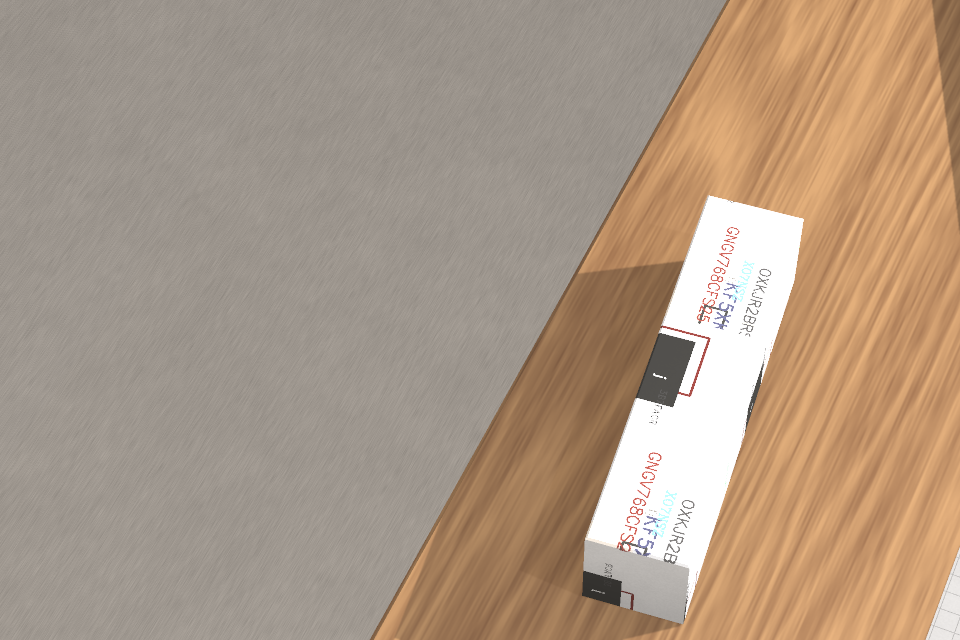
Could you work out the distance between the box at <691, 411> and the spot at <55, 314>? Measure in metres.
distance from the box at <691, 411> to the spot at <55, 314> is roughly 1.323 m

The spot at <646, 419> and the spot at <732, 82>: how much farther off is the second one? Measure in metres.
Seen from the camera, the spot at <732, 82> lies further off than the spot at <646, 419> by about 0.159 m.

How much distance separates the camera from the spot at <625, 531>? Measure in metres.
Along the camera's viewing axis, the spot at <625, 531> is 0.937 m out.

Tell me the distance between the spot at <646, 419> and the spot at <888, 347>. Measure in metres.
The spot at <646, 419> and the spot at <888, 347> are 0.130 m apart.

